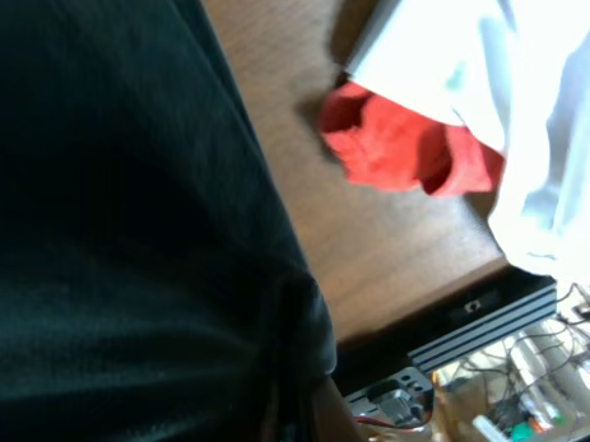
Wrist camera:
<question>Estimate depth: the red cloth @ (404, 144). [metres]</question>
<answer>0.145 m.</answer>
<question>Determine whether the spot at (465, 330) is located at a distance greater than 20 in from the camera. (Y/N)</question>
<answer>N.</answer>
